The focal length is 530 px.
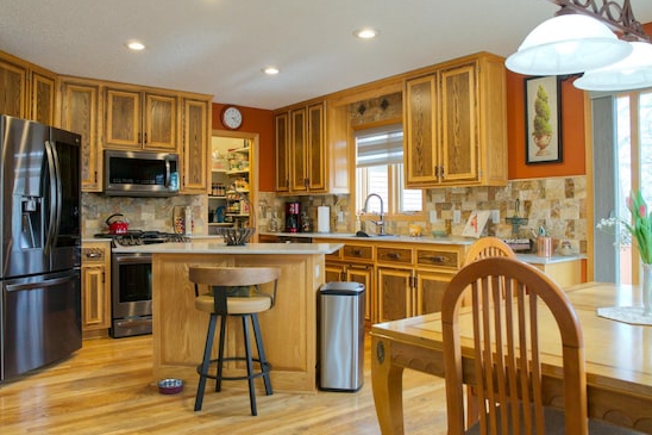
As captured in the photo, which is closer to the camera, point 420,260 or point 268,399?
point 268,399

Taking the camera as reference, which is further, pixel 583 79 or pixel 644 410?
pixel 583 79

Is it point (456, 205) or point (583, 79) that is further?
point (456, 205)

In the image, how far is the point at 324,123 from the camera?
19.0ft

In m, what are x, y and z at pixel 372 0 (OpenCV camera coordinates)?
(0.29, -1.33, 3.22)

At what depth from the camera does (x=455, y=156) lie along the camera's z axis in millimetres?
4445

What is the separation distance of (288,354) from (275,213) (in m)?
3.41

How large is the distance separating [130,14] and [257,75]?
1653 mm

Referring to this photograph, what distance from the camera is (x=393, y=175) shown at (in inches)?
223

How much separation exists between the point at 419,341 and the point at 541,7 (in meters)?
2.67

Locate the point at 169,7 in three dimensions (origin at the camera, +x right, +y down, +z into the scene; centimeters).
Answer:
(-100, -133, 330)

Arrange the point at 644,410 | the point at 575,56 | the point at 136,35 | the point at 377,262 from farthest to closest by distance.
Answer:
the point at 377,262 → the point at 136,35 → the point at 575,56 → the point at 644,410

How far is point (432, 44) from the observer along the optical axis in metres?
4.04

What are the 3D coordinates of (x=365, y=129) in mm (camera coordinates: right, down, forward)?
(442, -979, 5857)

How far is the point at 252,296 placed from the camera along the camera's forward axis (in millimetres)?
3115

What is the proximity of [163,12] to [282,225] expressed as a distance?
11.6 feet

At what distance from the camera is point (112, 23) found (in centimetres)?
355

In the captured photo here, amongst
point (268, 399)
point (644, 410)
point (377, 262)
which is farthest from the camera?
point (377, 262)

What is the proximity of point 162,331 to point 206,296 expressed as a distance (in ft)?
1.69

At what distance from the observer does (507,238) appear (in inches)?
172

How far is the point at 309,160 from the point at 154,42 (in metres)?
2.42

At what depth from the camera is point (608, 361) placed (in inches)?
51.6

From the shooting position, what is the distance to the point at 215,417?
2821 mm
